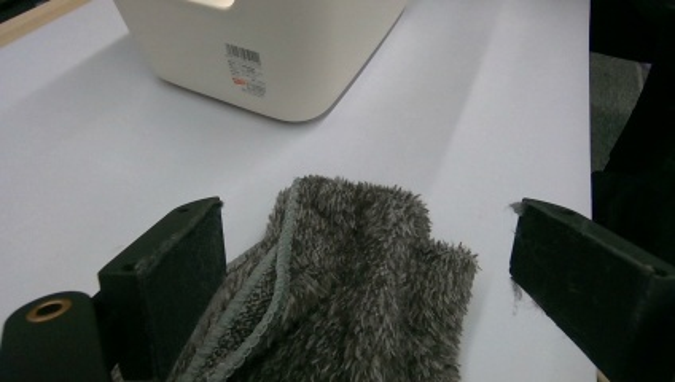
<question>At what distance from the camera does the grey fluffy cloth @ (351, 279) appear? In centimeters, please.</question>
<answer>15.5 centimeters</answer>
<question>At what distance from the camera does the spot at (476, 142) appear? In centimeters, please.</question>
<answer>25.8 centimeters</answer>
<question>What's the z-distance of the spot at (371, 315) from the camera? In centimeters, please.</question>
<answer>13.2 centimeters</answer>
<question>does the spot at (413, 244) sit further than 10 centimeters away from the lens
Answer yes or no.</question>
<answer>Yes</answer>
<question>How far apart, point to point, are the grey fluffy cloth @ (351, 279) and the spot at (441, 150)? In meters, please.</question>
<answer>0.139 meters</answer>
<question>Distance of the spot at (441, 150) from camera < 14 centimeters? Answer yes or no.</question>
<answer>No</answer>
